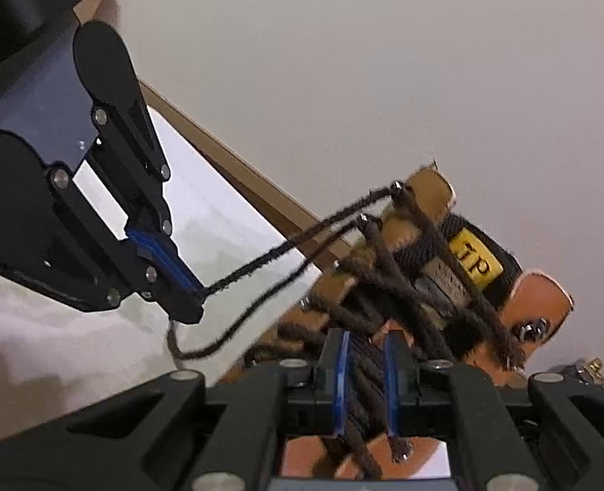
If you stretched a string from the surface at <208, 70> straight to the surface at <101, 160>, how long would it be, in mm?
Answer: ~1813 millimeters
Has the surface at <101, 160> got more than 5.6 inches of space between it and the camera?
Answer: yep
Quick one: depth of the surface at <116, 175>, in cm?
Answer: ~21.5 centimeters
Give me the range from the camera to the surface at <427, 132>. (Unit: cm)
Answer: ~165.5 centimeters
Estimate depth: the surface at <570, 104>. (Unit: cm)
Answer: ~142.9 centimeters
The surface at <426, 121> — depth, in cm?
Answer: ~164.2 centimeters
